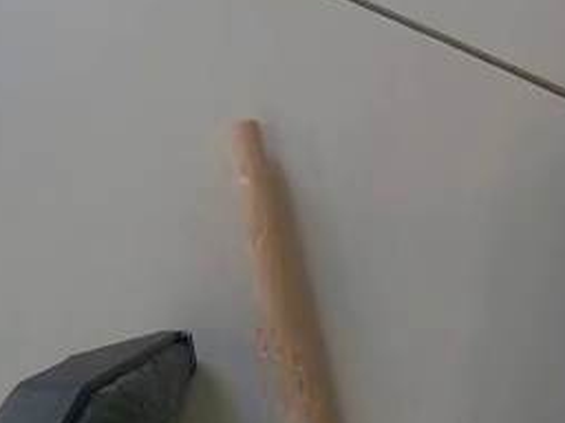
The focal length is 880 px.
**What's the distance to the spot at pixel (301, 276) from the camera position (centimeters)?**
Somewhere near 11.3 centimetres.

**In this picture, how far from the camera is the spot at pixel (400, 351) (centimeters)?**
10.8 centimetres from the camera.

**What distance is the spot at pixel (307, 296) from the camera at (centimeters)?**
The camera is 11.2 centimetres from the spot at pixel (307, 296).

